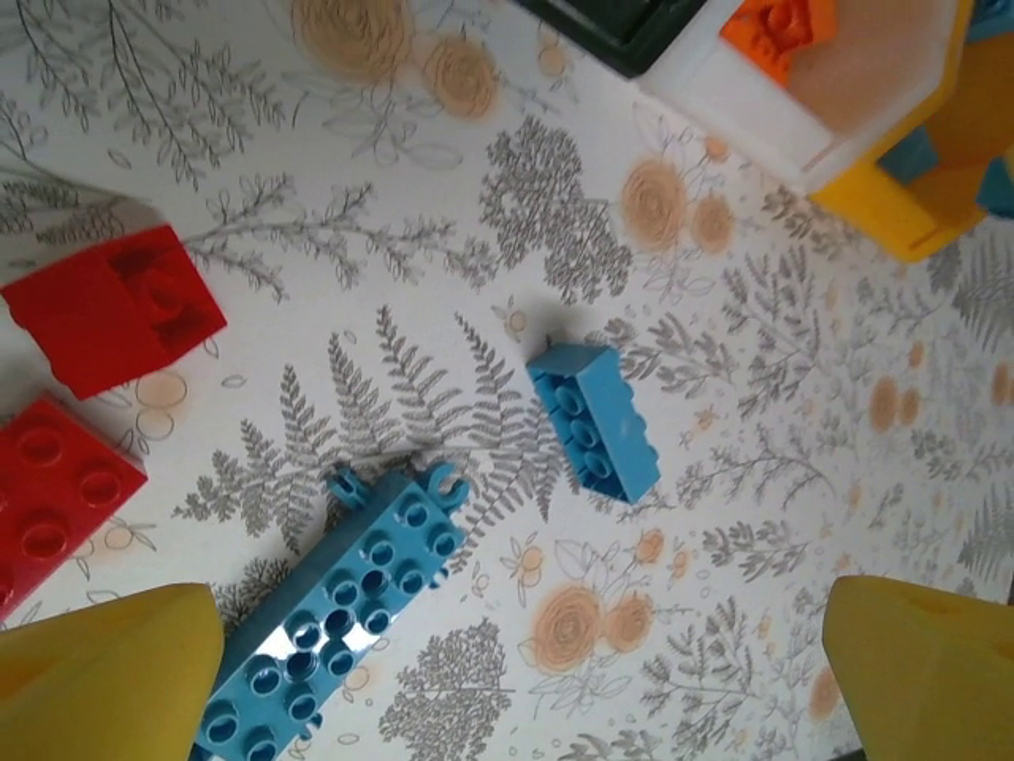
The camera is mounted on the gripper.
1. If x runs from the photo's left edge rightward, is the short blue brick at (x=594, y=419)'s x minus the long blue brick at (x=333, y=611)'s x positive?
yes
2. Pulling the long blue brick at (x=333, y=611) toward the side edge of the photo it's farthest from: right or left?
right
